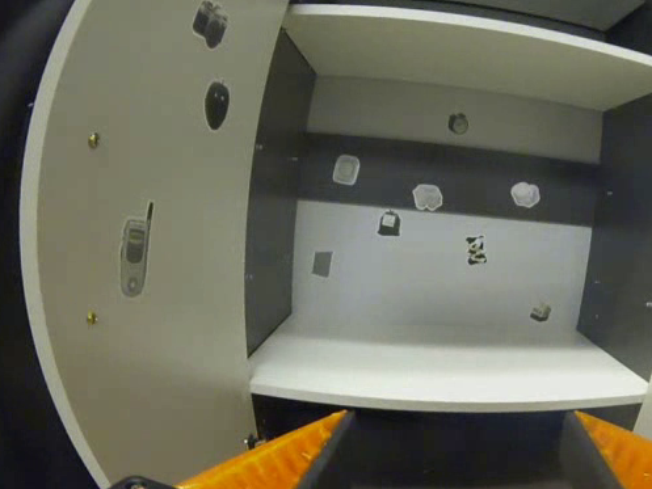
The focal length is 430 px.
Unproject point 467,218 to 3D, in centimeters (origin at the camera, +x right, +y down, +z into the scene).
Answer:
(21.6, -4.6, 61.7)

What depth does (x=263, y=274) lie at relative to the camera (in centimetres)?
52.1

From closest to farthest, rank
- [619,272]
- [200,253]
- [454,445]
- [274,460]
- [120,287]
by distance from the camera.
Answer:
[274,460] < [120,287] < [200,253] < [619,272] < [454,445]

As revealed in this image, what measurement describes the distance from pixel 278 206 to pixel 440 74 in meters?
0.31

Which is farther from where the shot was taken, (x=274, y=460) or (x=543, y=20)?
(x=543, y=20)

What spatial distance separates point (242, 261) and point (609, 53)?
0.45 meters

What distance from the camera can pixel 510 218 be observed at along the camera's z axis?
60.5 cm

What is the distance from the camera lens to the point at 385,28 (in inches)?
15.91

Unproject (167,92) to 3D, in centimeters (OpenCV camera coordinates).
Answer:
(-10.2, -9.8, 22.6)

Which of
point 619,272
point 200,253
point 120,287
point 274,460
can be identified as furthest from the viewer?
point 619,272

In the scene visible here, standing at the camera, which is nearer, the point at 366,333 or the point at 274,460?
the point at 274,460

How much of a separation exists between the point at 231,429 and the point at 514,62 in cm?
55.6

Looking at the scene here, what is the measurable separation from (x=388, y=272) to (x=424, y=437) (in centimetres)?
30.2

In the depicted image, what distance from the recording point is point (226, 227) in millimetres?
349

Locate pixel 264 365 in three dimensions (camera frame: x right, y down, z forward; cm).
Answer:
(-7.8, 15.5, 46.7)

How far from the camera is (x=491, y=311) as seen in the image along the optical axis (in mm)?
630

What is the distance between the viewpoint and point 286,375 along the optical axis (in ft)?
1.45

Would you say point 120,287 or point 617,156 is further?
point 617,156

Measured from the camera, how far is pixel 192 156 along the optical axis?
0.28m

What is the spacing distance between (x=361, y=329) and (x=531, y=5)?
63.8 cm

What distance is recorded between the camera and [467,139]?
1.970ft

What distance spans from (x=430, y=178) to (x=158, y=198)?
1.526ft

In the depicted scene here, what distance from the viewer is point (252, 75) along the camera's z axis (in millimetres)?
342
